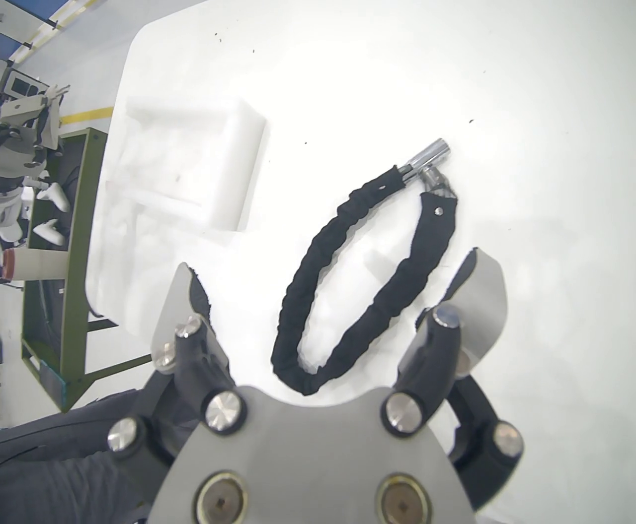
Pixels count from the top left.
> Am I right that the point at (411, 382) is closer to the camera than the point at (270, 309), or not?
yes
> Camera-to-point at (528, 284) range?
approx. 20.0 cm
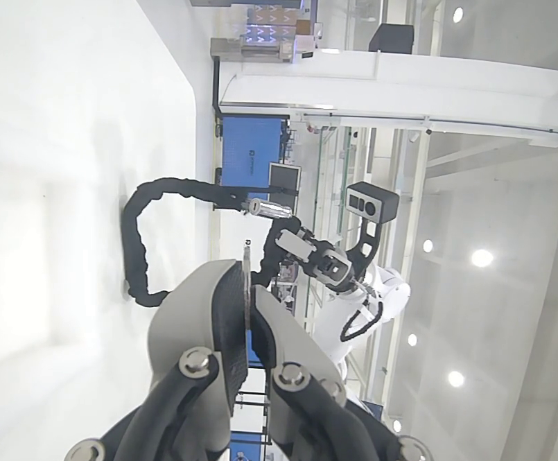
> Am I right that the point at (298, 343) is closer to the camera than the point at (28, 92), or not?
yes
> Camera-to-point at (459, 416) range?
approx. 468.1 cm
